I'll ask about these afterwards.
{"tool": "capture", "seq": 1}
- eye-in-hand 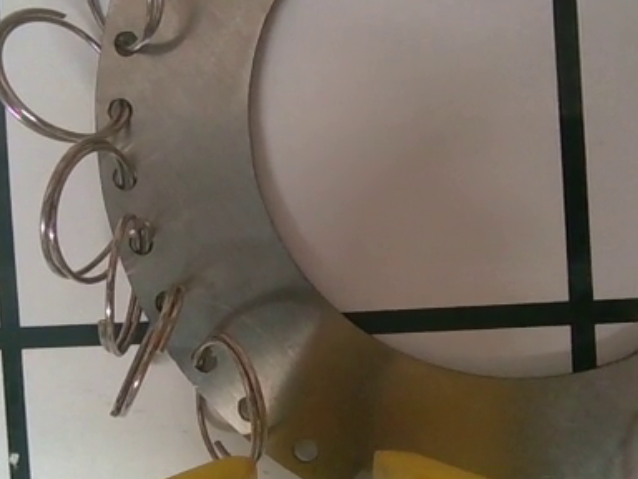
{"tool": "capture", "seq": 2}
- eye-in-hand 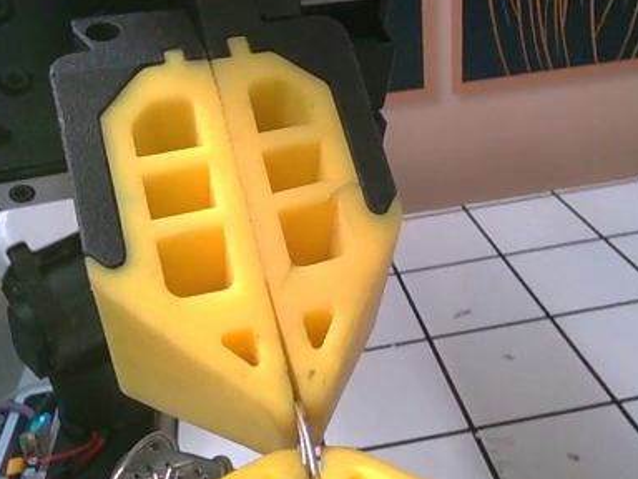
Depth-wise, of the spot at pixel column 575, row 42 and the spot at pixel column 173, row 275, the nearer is the spot at pixel column 173, row 275.
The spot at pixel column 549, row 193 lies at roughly 713 mm from the camera.
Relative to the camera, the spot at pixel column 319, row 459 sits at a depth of 85 mm.
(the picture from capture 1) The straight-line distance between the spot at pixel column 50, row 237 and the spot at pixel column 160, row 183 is 22 mm.
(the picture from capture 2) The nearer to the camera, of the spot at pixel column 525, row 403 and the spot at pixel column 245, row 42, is the spot at pixel column 245, row 42.
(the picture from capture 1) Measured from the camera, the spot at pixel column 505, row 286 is 110 mm away.
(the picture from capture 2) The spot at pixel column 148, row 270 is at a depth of 98 mm.
